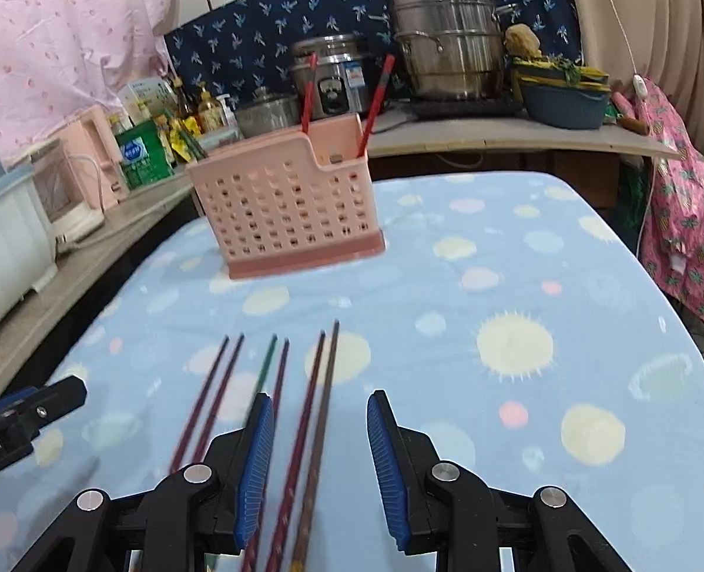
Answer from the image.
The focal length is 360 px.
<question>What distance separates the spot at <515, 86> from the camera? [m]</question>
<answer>0.801 m</answer>
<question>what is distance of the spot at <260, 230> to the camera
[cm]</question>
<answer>37.8 cm</answer>
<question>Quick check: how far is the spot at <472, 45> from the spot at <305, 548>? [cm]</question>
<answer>92.2 cm</answer>
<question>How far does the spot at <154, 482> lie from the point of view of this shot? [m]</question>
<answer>0.205 m</answer>
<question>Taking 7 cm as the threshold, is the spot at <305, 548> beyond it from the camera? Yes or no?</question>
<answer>Yes</answer>
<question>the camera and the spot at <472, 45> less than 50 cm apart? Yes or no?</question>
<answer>No</answer>
